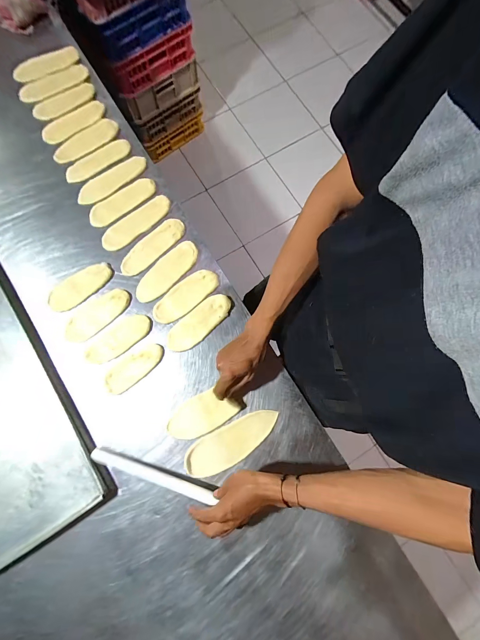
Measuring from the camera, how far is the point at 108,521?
543mm

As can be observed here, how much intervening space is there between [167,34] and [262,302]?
1.27 meters

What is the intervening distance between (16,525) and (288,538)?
0.53m

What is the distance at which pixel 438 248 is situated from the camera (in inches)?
9.06

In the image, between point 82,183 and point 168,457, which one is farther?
point 82,183

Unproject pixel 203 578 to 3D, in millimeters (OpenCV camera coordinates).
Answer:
(-69, 492, 528)

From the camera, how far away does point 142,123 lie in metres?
1.33

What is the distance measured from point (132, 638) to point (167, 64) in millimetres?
1822

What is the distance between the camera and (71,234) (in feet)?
2.15

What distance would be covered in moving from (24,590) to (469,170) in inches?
36.27

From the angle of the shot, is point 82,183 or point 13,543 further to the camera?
point 82,183

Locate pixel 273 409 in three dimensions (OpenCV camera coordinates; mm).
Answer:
(70, 187, 582)

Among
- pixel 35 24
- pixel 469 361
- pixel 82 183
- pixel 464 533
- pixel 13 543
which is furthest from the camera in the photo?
pixel 35 24

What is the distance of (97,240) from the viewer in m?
0.65

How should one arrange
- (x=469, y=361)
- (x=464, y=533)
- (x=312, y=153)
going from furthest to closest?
(x=312, y=153) > (x=464, y=533) > (x=469, y=361)

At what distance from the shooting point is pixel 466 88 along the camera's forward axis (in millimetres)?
181

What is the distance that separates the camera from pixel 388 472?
1.236 ft

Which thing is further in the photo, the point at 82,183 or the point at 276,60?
the point at 276,60

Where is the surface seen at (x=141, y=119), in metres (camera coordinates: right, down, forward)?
(-0.472, -0.958, 1.326)

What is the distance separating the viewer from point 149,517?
547mm

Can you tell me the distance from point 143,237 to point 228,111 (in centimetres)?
147.5

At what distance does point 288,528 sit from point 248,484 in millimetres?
203

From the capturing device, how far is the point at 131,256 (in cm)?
64.0
